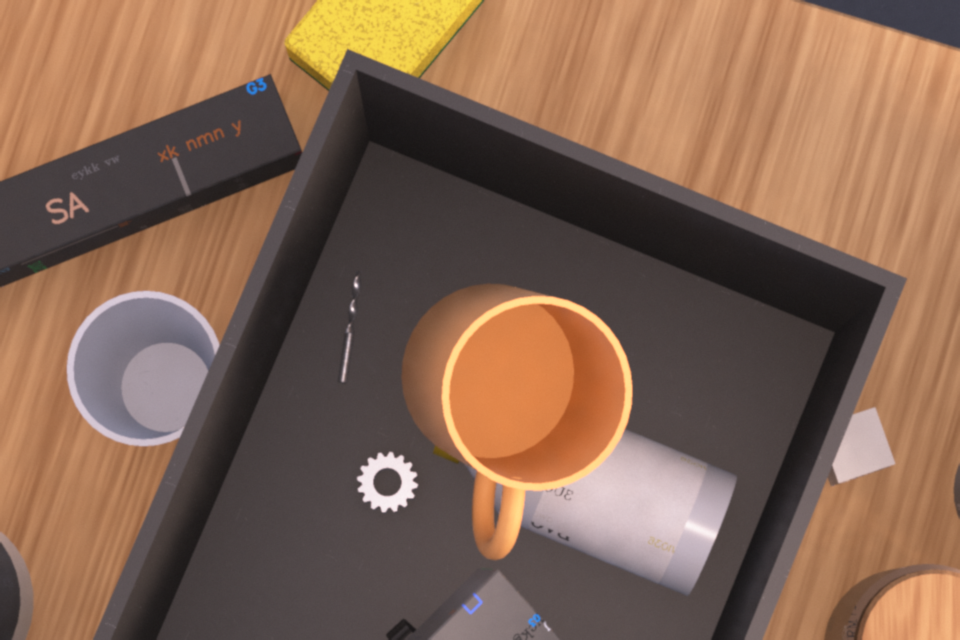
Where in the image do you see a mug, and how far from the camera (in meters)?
(516,395), 1.265 meters

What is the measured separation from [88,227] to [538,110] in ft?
0.75

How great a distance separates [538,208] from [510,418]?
0.13 meters

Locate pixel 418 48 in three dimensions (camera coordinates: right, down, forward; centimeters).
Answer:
(-3.0, -13.1, 132.5)

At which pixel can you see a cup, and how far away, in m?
(140, 366), 1.337 m

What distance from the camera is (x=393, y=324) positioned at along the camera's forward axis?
4.401ft

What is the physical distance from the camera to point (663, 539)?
1.27 m

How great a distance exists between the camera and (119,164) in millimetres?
1311

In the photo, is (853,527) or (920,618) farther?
(853,527)

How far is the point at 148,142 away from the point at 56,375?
125 millimetres

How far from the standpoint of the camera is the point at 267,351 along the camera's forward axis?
129.0 cm

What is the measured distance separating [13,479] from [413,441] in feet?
0.64

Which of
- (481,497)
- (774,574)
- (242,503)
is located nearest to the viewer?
(774,574)

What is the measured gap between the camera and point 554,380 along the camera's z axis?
126.8 centimetres

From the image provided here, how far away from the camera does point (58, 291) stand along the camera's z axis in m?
1.35

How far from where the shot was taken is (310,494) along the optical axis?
1331 mm

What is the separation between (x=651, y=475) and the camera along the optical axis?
127.4 cm

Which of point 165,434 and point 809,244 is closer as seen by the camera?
point 809,244

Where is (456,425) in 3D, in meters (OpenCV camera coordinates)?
(-0.011, 0.048, 1.260)
